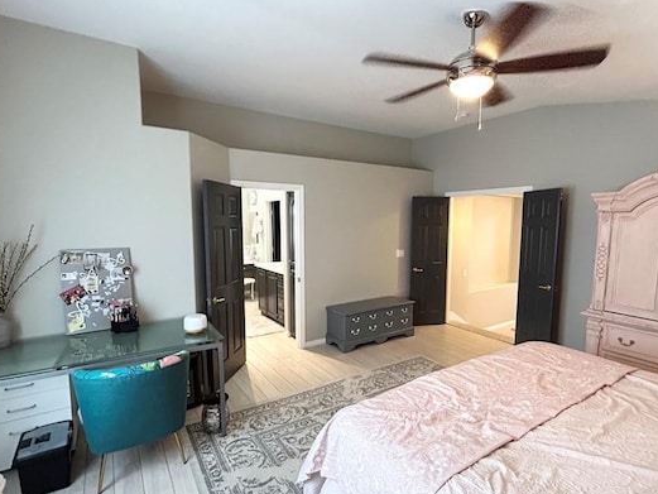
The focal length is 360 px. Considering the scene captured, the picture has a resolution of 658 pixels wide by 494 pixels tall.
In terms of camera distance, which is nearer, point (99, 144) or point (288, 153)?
point (99, 144)

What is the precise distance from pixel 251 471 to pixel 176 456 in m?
0.60

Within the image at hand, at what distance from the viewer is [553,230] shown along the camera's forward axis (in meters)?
3.91

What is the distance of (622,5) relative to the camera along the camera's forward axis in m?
1.95

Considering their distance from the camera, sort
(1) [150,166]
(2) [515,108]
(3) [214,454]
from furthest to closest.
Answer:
(2) [515,108]
(1) [150,166]
(3) [214,454]

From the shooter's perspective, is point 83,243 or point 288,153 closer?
point 83,243

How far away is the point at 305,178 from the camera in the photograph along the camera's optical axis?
4.63 m

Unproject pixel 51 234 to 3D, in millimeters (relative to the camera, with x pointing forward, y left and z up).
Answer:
(2834, 2101, 90)

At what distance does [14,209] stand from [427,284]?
4.93m

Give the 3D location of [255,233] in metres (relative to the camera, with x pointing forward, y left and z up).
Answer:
(7.94, 1.58, 0.29)

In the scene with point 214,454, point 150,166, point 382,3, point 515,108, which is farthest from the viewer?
point 515,108

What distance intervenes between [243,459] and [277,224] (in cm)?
483

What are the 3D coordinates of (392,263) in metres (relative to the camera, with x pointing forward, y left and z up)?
(5.56, -1.01, -0.27)

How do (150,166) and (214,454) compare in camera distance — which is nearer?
(214,454)

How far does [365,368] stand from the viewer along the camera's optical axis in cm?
408

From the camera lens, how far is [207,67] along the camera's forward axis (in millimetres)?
3312

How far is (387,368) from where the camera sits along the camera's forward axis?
4066mm

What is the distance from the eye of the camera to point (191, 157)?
332 cm

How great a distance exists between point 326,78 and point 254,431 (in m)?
3.19

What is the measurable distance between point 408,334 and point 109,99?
441 cm

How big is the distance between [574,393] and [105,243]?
137 inches

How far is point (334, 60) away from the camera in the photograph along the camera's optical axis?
3.01m

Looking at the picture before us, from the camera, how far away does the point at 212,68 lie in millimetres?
3336
